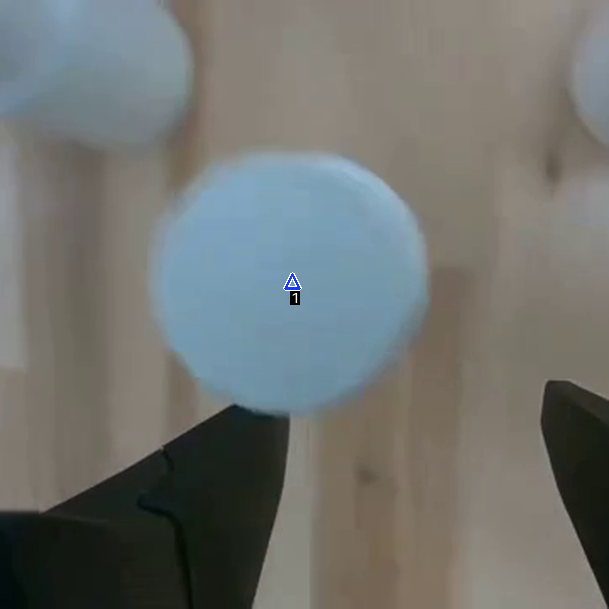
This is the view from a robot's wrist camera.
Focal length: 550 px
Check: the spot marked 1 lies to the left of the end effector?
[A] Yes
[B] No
A
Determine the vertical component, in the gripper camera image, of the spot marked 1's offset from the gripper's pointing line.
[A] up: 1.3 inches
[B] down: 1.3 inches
A
